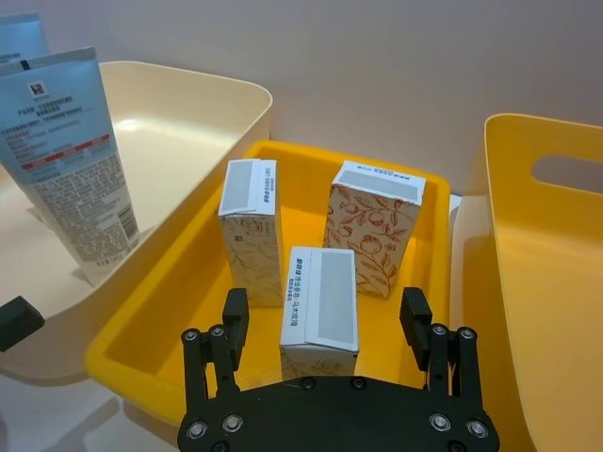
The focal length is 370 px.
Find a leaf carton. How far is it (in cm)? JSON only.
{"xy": [376, 227], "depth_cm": 26.0}
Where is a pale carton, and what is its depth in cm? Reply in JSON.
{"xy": [250, 231], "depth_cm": 22.9}
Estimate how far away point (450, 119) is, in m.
0.374
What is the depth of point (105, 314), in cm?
22.2
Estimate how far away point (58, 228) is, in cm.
24.8
